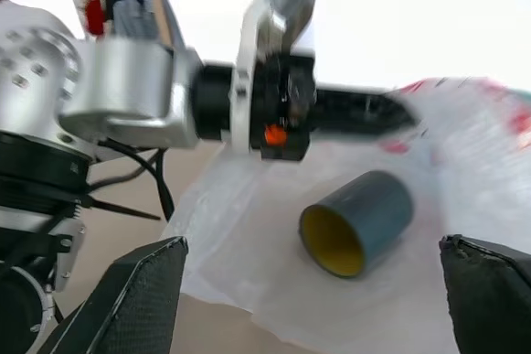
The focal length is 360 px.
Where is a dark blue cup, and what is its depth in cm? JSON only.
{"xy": [356, 223], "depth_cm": 28.5}
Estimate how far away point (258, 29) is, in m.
0.209
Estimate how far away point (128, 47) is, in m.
0.199
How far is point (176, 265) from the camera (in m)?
0.096
